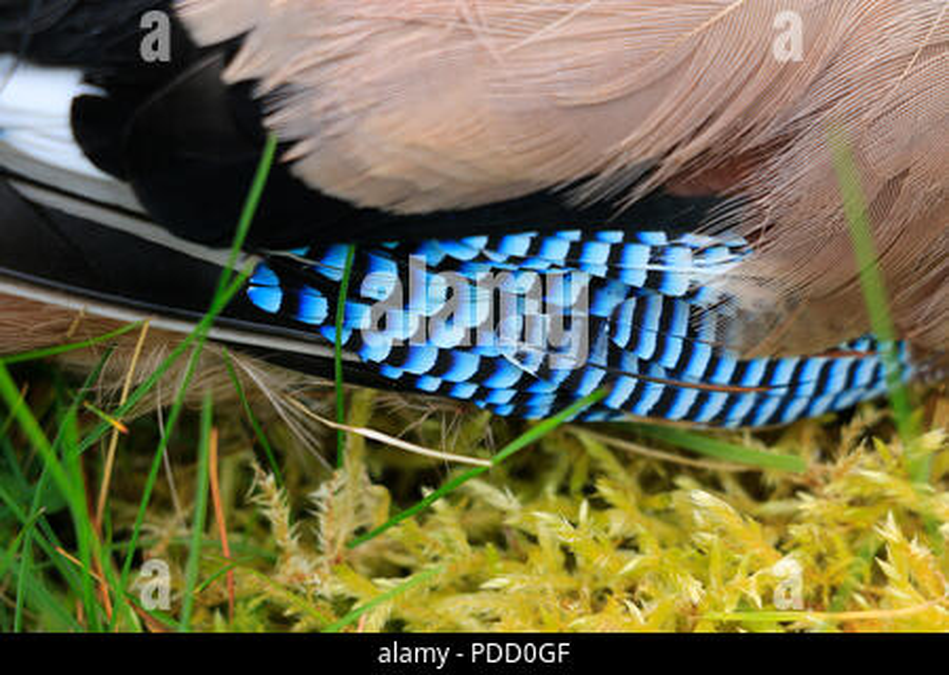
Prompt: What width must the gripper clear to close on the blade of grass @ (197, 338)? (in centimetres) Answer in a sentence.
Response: For the blade of grass @ (197, 338), the width is 0.2 cm.

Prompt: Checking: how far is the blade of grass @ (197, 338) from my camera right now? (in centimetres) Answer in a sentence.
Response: From the lens, the blade of grass @ (197, 338) is about 14.7 cm away.

